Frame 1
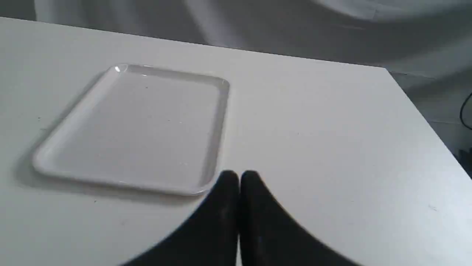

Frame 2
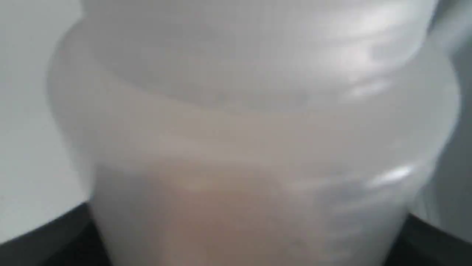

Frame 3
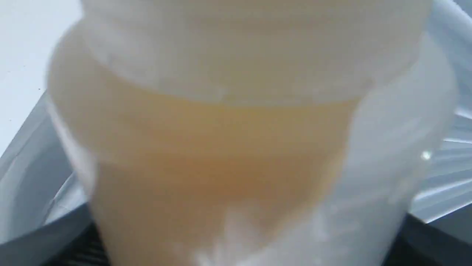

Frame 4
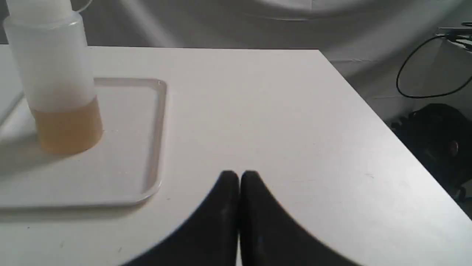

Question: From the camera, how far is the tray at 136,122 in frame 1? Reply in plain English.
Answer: Its depth is about 395 millimetres.

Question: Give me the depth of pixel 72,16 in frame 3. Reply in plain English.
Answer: Close to 333 millimetres.

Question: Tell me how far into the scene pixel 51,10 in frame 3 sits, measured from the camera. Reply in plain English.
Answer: Somewhere near 303 millimetres.

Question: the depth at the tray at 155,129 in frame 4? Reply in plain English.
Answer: The depth is 405 millimetres.

